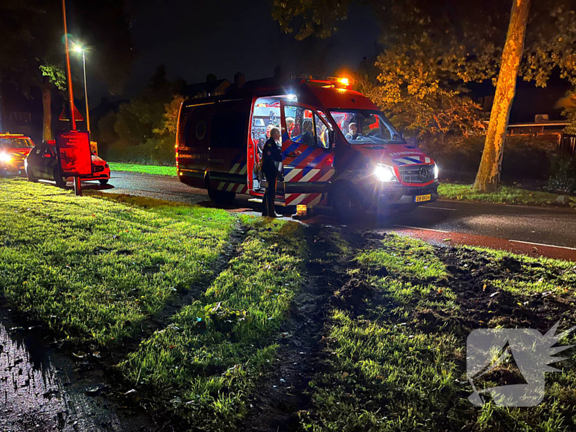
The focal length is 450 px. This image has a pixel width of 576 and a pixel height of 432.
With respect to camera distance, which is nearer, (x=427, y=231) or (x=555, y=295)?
(x=555, y=295)

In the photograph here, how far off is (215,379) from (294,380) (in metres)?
0.61

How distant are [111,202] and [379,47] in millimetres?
29716

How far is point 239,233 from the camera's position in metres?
8.37

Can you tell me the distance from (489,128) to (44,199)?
14.1 m

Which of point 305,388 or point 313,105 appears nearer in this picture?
point 305,388

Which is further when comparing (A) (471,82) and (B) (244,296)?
(A) (471,82)

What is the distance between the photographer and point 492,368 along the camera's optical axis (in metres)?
3.46

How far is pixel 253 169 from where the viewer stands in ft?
34.6

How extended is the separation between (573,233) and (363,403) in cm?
749

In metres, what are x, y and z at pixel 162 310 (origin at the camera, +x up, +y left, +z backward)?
(-0.99, 1.32, -4.70)

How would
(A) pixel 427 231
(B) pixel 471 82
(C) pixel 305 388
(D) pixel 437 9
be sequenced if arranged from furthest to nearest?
(B) pixel 471 82 → (D) pixel 437 9 → (A) pixel 427 231 → (C) pixel 305 388

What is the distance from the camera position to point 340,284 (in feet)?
17.8

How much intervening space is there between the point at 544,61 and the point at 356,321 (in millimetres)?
15823

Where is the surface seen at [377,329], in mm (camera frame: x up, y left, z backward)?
(-1052, -834, -4157)

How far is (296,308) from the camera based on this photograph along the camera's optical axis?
15.6 feet

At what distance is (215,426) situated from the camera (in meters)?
2.88

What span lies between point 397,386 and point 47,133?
125ft

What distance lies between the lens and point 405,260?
6329 mm

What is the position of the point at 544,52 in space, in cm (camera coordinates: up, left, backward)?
(568, -889, -1553)

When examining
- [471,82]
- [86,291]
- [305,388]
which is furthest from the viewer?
[471,82]

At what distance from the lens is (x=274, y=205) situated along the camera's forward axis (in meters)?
9.98

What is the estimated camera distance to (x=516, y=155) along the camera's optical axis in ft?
63.3
